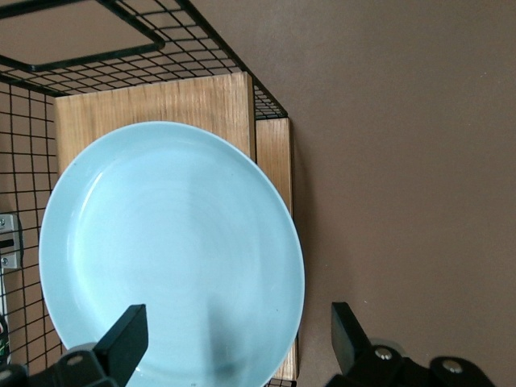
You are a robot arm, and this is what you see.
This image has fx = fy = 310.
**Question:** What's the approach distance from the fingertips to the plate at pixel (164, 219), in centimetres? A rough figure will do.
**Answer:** 4

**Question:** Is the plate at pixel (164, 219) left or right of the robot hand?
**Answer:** left

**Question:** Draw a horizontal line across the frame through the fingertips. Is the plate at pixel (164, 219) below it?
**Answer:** no

